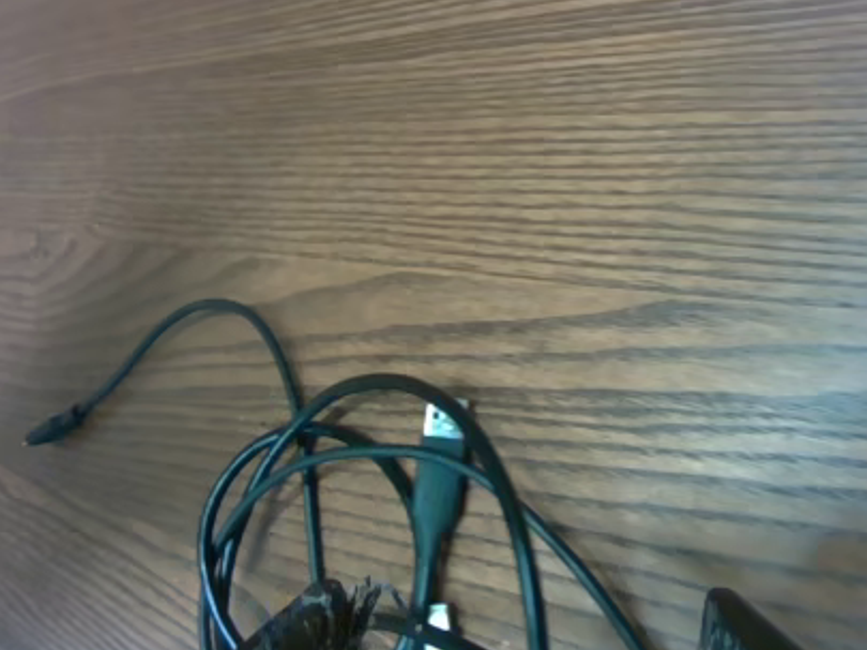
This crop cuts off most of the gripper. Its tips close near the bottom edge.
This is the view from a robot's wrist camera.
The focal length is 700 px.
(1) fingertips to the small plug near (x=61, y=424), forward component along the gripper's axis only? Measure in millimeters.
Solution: 209 mm
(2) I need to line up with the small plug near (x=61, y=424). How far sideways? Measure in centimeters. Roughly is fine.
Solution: 23 cm to the left
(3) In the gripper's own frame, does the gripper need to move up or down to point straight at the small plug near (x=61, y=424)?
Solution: down
